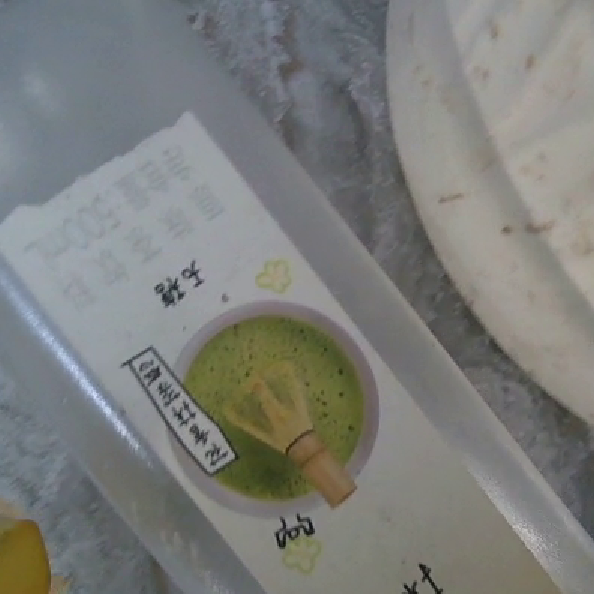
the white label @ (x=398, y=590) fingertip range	0.013m
